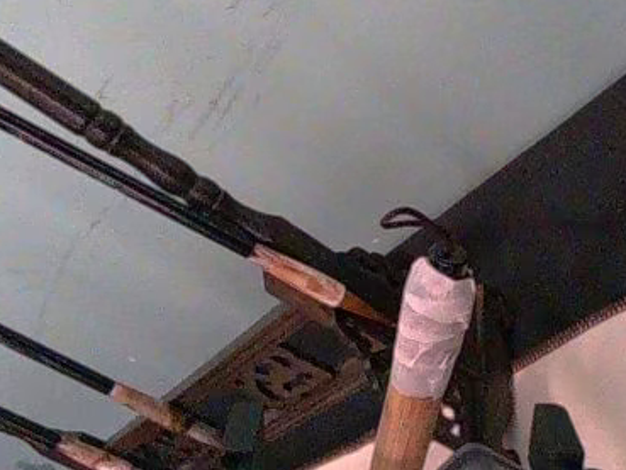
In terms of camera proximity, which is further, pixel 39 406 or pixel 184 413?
pixel 39 406

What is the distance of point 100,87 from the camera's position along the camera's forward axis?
0.43 meters

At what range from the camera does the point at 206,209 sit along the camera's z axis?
0.24 metres

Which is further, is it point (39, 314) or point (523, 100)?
point (39, 314)

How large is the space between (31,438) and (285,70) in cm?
25.6

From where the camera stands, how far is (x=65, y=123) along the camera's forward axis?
9.14 inches

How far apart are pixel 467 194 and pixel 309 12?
0.523 feet

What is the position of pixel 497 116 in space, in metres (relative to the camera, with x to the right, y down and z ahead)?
(0.111, -0.072, 0.393)

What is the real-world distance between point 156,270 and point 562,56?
1.157 feet

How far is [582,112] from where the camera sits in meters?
0.36

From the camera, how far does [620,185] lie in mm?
308

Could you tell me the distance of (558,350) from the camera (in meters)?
0.28

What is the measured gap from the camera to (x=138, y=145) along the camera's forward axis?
0.24 metres

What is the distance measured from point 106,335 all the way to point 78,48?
0.31 metres

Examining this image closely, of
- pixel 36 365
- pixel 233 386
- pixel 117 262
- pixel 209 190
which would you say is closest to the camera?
pixel 209 190

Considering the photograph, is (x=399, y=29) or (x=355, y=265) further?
(x=399, y=29)

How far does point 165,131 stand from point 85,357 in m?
0.31

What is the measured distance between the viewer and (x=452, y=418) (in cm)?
27.3

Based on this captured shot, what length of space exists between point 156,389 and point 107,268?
0.18m

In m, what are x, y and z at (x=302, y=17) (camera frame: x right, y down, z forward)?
(-0.005, -0.121, 0.370)

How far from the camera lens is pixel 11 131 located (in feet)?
0.74

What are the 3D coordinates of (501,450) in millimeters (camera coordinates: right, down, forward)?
(78, 89, 272)

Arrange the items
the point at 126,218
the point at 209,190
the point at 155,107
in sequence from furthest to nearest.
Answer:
1. the point at 126,218
2. the point at 155,107
3. the point at 209,190
